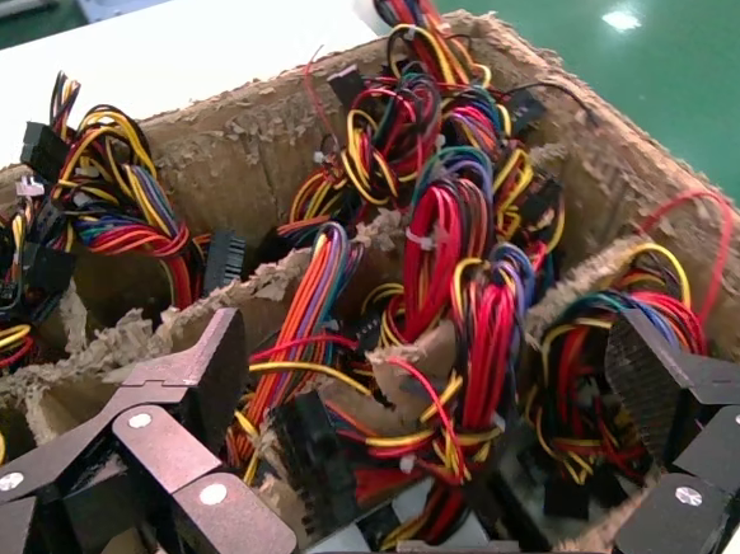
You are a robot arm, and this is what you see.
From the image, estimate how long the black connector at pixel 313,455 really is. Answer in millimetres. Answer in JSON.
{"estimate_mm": 55}
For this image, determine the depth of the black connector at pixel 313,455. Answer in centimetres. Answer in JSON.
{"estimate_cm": 21}
